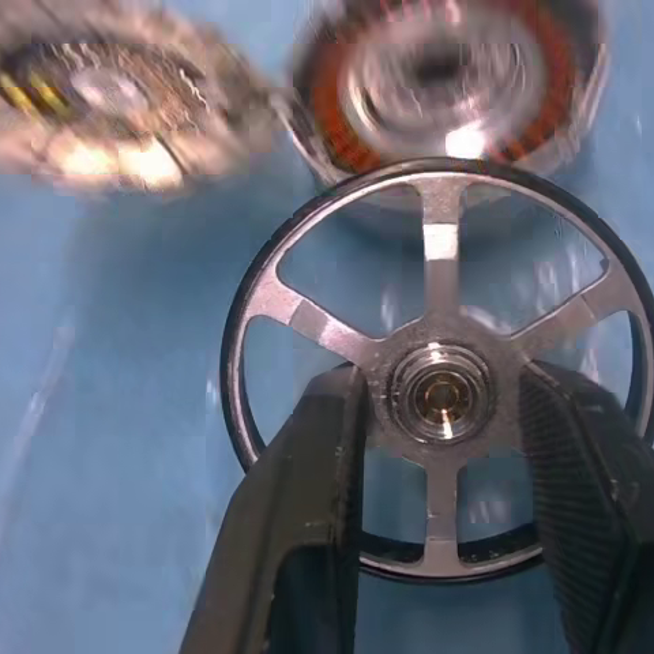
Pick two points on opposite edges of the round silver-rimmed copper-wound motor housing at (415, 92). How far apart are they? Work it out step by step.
Actual size ~ 8.4 cm
Endpoints: (296, 92), (600, 92)
Size in the image = 600 - 296 = 304 px
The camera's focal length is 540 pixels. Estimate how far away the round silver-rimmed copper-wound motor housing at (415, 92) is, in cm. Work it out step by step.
Distance = focal length * actual size / size in the image = 540 * 8.4 / 304 = 14.9 cm
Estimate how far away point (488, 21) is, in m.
0.15
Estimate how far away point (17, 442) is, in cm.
17.3
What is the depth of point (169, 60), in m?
0.15
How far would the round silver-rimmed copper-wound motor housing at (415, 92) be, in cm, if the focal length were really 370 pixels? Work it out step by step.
Distance = focal length * actual size / size in the image = 370 * 8.4 / 304 = 10.2 cm
